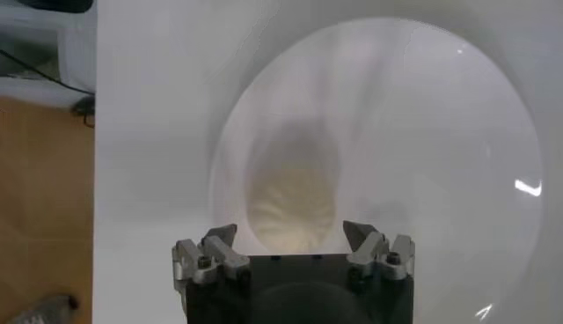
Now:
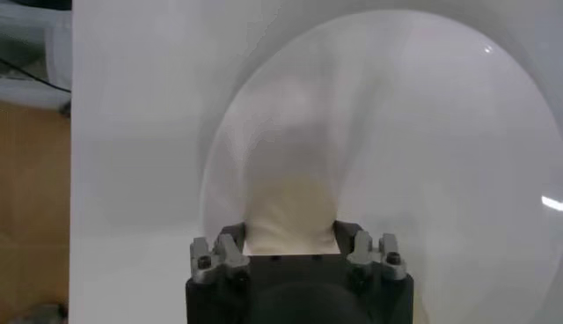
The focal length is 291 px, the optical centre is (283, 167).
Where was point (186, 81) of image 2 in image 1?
[197, 82]
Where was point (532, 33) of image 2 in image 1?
[515, 37]
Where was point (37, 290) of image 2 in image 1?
[49, 283]
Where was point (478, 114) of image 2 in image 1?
[465, 112]
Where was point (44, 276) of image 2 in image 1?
[55, 269]
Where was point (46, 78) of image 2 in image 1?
[59, 78]
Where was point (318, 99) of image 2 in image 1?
[317, 99]
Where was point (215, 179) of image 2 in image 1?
[224, 170]
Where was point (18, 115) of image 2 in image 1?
[30, 114]
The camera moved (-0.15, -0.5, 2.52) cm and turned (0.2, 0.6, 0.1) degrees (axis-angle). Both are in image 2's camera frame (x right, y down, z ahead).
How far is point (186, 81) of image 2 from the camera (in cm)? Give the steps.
Same point in image 1: (197, 82)
Lens distortion: small
Corrected for the turn = (197, 82) rotated by (-0.2, -0.6, -0.1) degrees = (194, 83)
Disparity in x = 194 - 186 = 8 px, too small to triangulate
Depth by eye ≈ 24.2 cm
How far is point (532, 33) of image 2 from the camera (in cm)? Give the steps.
Same point in image 1: (515, 37)
Lens distortion: small
Corrected for the turn = (515, 37) rotated by (-0.2, -0.6, -0.1) degrees = (509, 39)
Disparity in x = 509 - 532 = -23 px
Pixels from centre = 509 - 283 = 226 px
Depth = (focal length · move right - pixels from centre · move ahead) / disparity = (291 · (-0.15) - 226 · 2.52) / (-23) = (-43.65 - 569.52) / (-23) = -613.17 / (-23) = 26.7 cm
